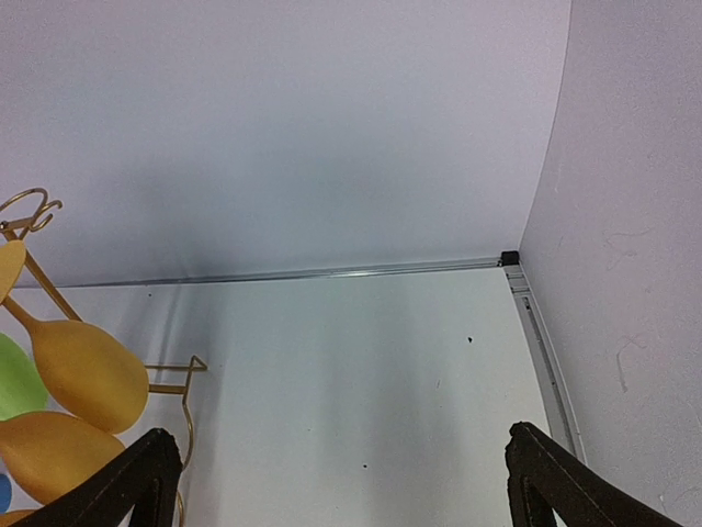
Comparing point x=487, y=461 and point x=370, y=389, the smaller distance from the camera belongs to point x=487, y=461.
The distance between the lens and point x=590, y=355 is 0.39 m.
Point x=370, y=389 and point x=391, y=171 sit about 0.29 m from each other.
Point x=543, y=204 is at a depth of 0.50 m.
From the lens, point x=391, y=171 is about 0.51 m away.
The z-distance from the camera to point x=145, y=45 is 0.36 m.
